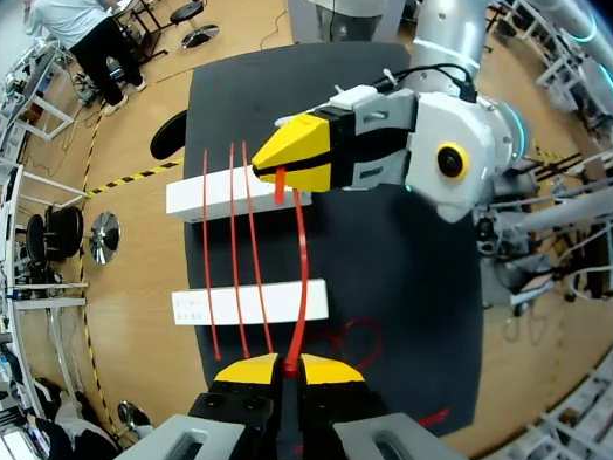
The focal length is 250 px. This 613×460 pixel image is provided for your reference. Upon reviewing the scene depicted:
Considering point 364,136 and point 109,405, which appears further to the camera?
point 109,405

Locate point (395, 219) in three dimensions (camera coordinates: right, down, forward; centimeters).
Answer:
(19.6, -2.5, 51.9)

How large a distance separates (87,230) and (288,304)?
6.355 feet

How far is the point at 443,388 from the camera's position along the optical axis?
0.45 m

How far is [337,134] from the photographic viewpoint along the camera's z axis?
14.4 cm

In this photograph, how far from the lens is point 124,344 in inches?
47.91

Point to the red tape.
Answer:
(303, 261)

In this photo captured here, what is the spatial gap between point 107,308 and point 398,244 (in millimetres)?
1839

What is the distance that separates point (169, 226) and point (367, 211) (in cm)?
125.5

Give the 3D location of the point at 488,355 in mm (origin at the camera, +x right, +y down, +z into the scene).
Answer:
(1181, 758, 1111)

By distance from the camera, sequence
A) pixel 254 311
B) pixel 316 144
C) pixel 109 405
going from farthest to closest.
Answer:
pixel 109 405 > pixel 254 311 > pixel 316 144

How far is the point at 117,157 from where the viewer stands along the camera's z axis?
1.45 meters

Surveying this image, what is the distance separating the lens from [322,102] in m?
0.57

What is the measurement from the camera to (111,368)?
118.8cm

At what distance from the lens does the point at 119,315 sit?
1252mm

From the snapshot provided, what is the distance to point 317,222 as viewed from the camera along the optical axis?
1.712 ft

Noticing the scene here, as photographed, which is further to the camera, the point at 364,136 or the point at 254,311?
the point at 254,311

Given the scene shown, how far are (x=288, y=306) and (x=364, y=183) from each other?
270 mm
